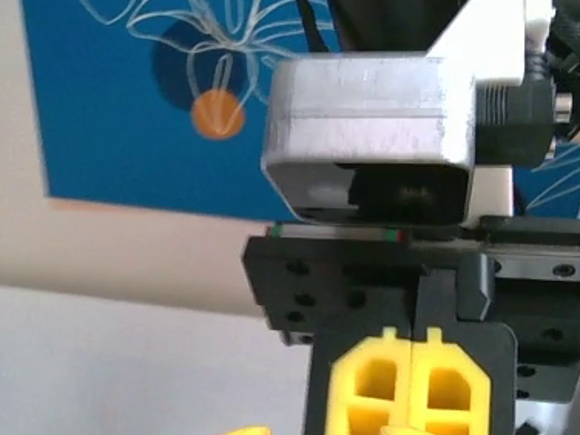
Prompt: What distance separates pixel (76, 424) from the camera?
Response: 0.619 meters

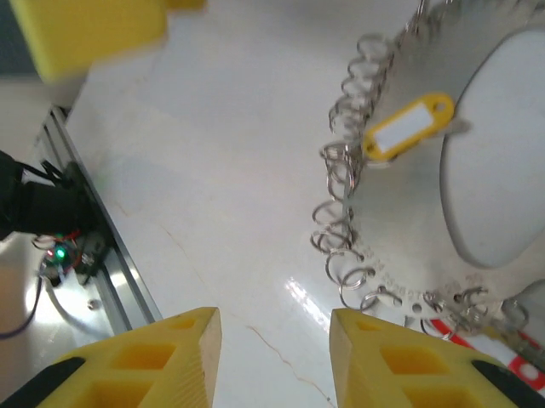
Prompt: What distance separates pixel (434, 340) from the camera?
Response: 0.072 meters

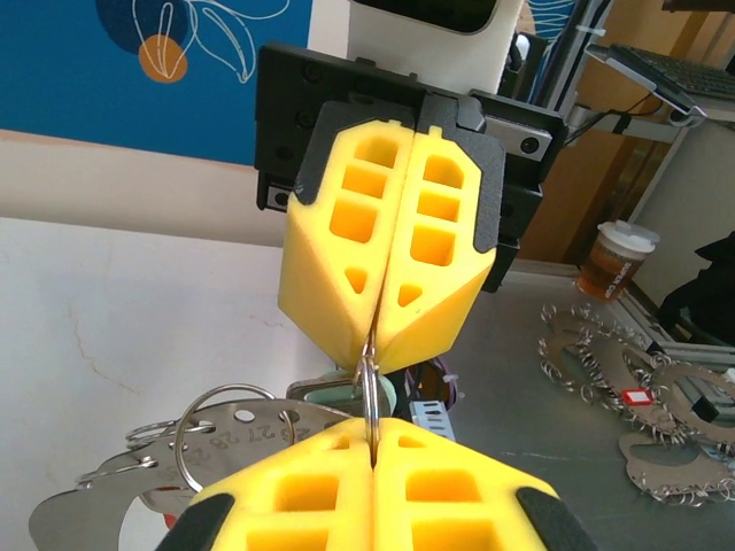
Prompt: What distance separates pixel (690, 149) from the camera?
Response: 2.218 meters

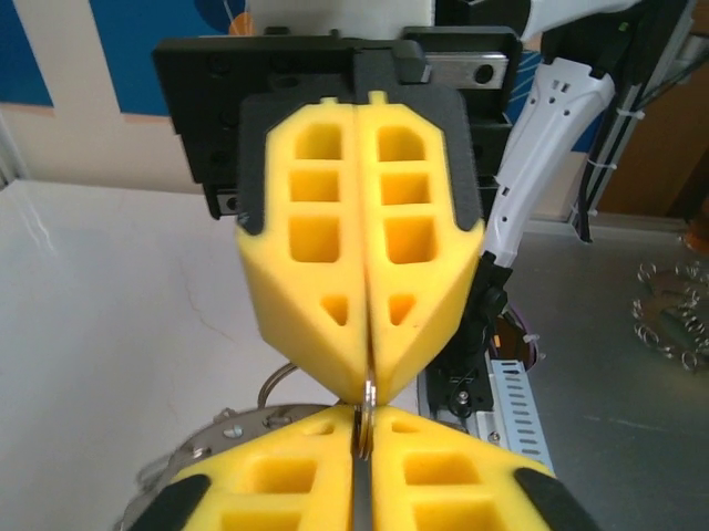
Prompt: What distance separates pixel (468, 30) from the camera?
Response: 0.130 meters

